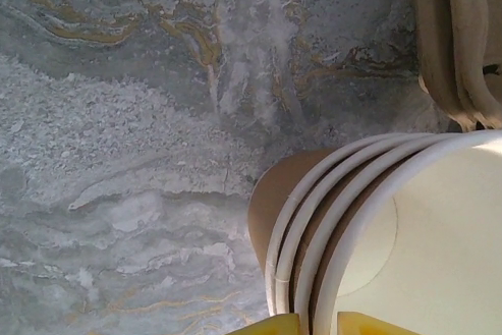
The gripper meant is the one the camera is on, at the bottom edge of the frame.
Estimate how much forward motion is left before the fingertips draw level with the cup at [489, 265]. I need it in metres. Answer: About 0.046 m
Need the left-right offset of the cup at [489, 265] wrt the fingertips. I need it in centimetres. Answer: 6.1 cm to the right
